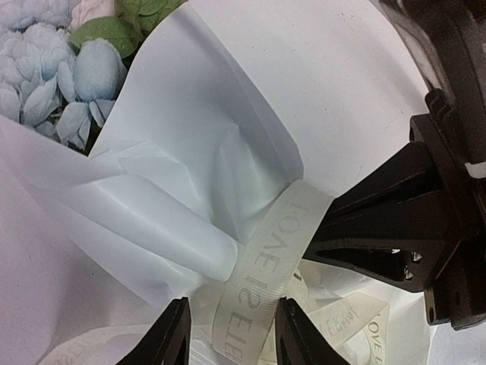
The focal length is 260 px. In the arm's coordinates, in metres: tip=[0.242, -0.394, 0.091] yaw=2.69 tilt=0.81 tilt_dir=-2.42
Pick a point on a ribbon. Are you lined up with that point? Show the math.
Ribbon: pixel (266, 282)
Spot straight below the gripper: (235, 307)
Gap right in the image: about 0.010 m
Gap up in the image: about 0.012 m
Image right, in the arm's axes = (cos(yaw), sin(yaw)) = (cos(2.69), sin(2.69)) = (-0.900, 0.436)
Image up, in the arm's axes = (-sin(yaw), cos(yaw)) = (-0.436, -0.900)
Move = gap right * image right + gap up * image up = 0.010 * (-0.900, 0.436) + 0.012 * (-0.436, -0.900) = (-0.014, -0.006) m
New position = tip + move = (0.242, -0.394) + (-0.014, -0.006) = (0.228, -0.400) m
Distance to move = sqrt((-0.014)^2 + (-0.006)^2) = 0.015 m
Lined up (within 0.02 m)? 0.015 < 0.02, so yes
